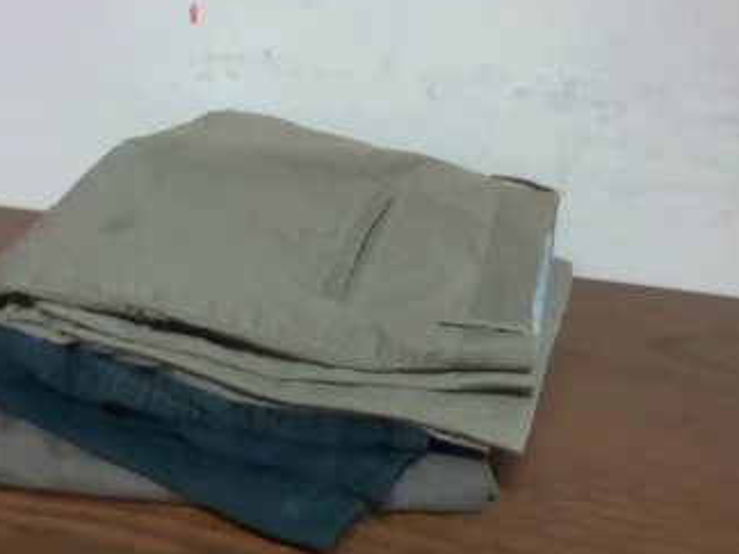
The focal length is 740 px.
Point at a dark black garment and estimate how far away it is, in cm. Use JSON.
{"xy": [281, 468], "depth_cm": 33.7}
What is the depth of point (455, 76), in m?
0.540
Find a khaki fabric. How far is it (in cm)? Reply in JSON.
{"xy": [338, 258], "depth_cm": 42.0}
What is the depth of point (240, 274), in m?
0.377
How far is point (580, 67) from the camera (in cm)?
53.5
